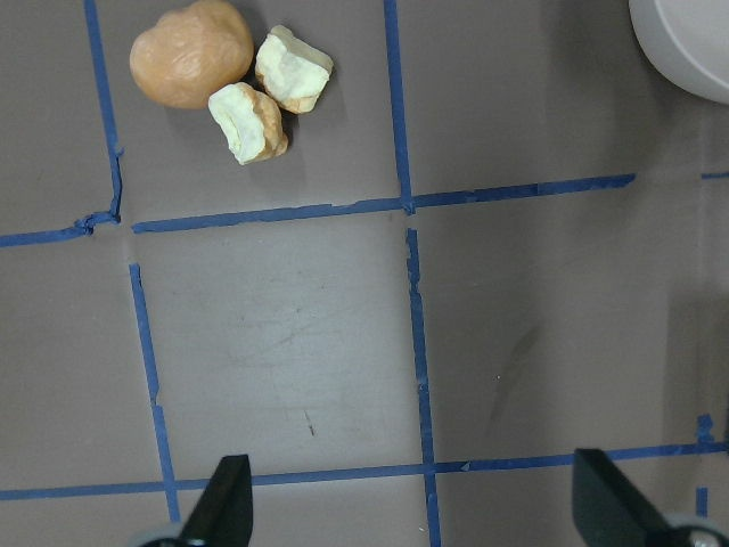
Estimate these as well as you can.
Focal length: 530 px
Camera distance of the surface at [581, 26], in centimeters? 40.0 cm.
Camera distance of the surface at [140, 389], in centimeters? 48.4 cm.
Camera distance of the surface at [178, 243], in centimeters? 45.1 cm.
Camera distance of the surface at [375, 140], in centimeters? 42.6 cm.
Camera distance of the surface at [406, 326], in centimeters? 46.2 cm.
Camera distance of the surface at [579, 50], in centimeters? 40.5 cm.
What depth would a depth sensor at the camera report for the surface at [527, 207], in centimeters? 43.4 cm.
